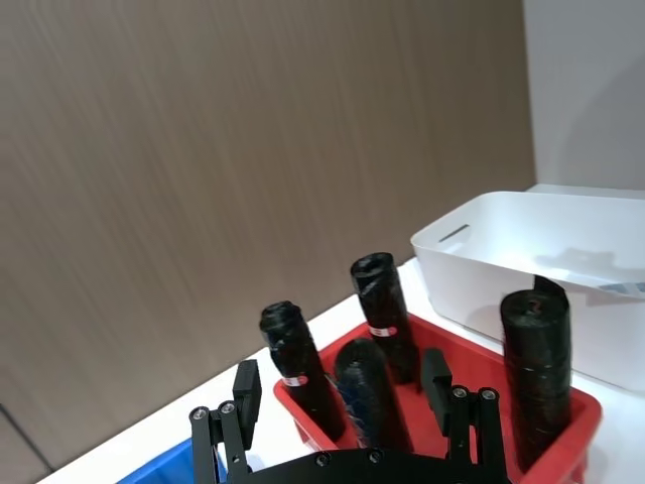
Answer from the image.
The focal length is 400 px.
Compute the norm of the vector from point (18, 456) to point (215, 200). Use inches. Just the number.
15

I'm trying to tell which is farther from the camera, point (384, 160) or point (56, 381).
point (384, 160)

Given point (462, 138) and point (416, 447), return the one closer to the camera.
point (416, 447)

